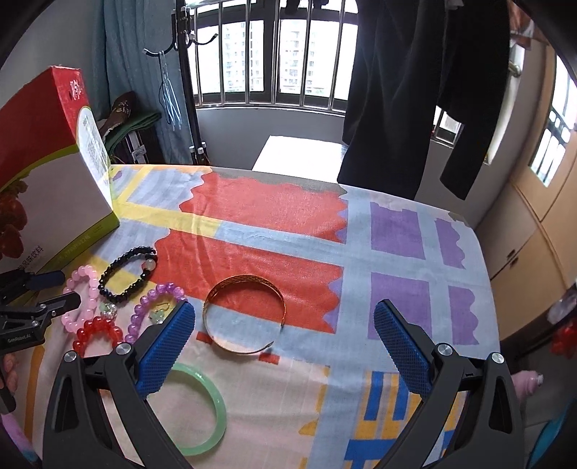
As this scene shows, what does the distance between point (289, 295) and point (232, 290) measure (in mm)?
47

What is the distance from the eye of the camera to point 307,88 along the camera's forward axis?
79.6 centimetres

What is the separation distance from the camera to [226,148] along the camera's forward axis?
3.399 feet

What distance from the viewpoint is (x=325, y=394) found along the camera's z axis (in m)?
0.127

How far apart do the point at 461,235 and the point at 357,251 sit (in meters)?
0.157

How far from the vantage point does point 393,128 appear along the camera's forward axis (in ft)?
1.361

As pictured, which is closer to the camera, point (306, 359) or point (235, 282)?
point (306, 359)

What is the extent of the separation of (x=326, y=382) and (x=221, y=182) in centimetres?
24.0

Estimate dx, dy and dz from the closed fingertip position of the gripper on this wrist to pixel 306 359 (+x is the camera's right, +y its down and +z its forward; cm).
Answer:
(1.6, 4.8, 1.4)

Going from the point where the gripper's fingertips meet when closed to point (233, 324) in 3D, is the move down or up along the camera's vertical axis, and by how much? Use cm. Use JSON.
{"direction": "down", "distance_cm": 2.6}

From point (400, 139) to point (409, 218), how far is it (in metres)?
0.292

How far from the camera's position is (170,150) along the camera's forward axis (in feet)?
2.927

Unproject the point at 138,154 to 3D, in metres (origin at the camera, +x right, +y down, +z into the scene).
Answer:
(-0.622, -0.377, 0.753)

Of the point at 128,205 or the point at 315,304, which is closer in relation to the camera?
the point at 315,304

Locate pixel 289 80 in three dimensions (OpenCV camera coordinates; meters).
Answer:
(0.026, -0.713, 0.790)

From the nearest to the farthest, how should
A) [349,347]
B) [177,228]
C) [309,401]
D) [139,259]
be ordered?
1. [309,401]
2. [349,347]
3. [139,259]
4. [177,228]

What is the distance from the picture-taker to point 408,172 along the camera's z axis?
0.437m

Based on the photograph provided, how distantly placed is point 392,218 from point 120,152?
0.946 m

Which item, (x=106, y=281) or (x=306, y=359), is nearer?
(x=306, y=359)

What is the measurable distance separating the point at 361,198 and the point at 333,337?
0.162 m

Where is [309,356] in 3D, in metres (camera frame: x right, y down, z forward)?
(0.019, 0.083, 0.145)

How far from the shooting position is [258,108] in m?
0.844

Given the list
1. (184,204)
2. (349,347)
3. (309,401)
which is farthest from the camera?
(184,204)

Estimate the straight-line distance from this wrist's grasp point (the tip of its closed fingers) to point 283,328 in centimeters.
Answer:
4.1

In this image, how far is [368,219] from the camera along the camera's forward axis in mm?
225

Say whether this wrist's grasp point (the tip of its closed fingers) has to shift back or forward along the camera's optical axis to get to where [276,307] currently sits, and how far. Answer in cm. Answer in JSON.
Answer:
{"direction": "forward", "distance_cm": 4.0}

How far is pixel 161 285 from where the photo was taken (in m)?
0.168
